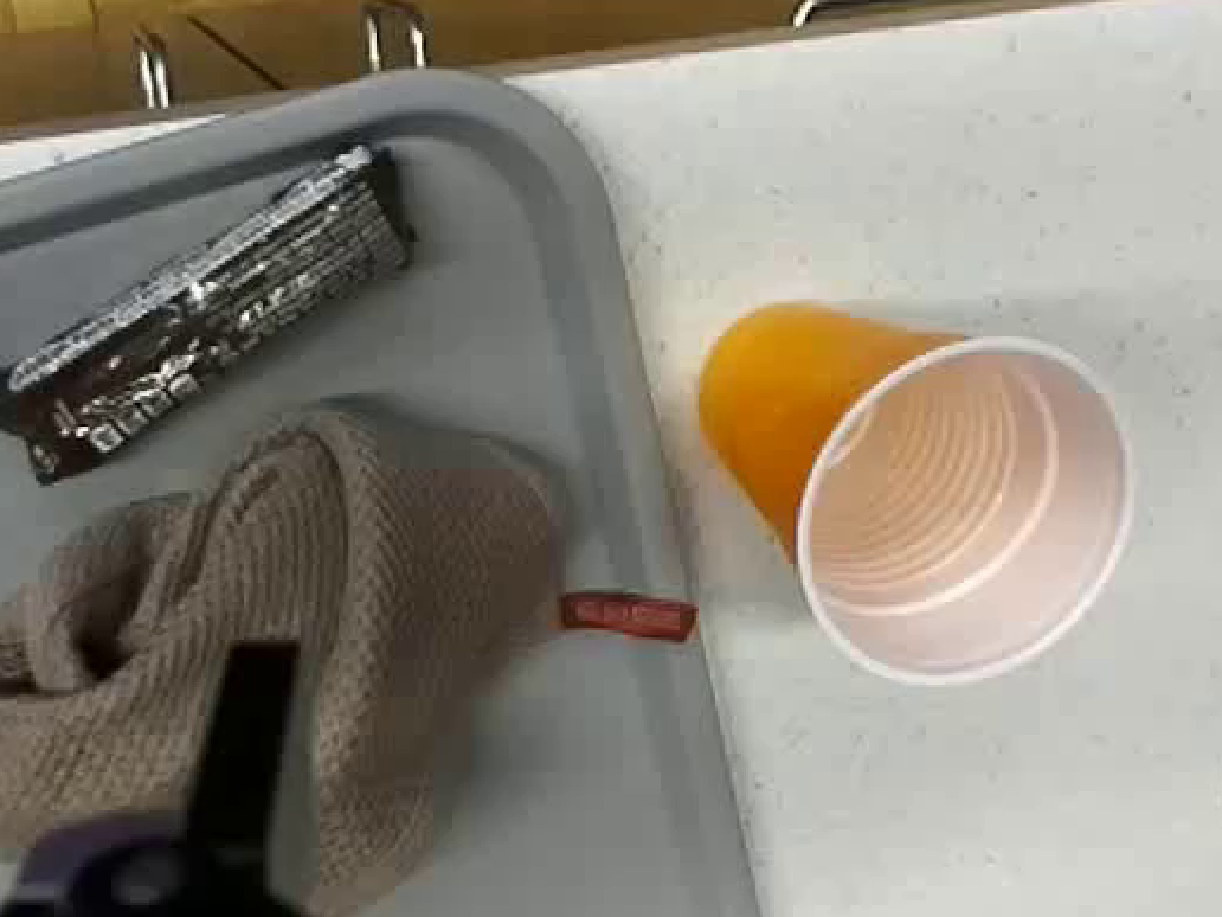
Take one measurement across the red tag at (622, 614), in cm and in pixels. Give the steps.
Actual size ≈ 4.2 cm
Edge pixels: (559, 606), (695, 624)
Size in the image = √((695 - 559)² + (624 - 606)²) = 137 px
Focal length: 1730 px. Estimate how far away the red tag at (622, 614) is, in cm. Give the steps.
Distance from the camera = focal length · actual size / size in the image = 1730 · 4.2 / 137 = 53.0 cm
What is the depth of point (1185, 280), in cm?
55.8
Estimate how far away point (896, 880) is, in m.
0.613
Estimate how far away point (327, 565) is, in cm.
45.1
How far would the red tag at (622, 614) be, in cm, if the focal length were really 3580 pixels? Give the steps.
Distance from the camera = focal length · actual size / size in the image = 3580 · 4.2 / 137 = 109.8 cm
